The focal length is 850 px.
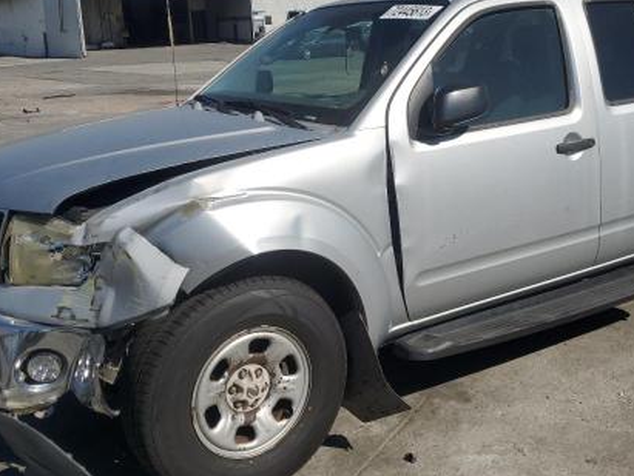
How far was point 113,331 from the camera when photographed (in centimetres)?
292

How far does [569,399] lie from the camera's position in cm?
392

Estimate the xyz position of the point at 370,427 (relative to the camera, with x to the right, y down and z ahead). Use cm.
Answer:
(24, 85, 382)

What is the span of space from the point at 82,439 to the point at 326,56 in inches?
82.8

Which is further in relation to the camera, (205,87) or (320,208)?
(205,87)

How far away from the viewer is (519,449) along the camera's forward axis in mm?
3530

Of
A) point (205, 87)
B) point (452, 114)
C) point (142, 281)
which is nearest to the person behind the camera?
point (142, 281)

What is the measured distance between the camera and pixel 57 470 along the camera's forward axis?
2.91 meters

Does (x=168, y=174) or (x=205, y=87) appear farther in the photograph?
(x=205, y=87)

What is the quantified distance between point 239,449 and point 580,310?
175cm

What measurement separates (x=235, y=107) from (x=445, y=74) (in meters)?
1.05

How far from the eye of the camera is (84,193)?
9.97 ft

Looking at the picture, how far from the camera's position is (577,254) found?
13.3ft

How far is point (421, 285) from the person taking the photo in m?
3.55

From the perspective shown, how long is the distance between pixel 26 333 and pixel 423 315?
1.61 metres

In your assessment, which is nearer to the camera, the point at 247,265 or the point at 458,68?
the point at 247,265

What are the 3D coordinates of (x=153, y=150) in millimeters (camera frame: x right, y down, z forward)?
(-639, -346, 3368)

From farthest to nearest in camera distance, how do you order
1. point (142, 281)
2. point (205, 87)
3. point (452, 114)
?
1. point (205, 87)
2. point (452, 114)
3. point (142, 281)

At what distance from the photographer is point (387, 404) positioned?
11.1 ft

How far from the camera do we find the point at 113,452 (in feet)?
12.2

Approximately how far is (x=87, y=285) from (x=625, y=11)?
3.04 meters

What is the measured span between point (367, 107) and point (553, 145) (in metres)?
0.96

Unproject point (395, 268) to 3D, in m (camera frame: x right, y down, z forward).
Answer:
(0.32, 0.13, 3.46)
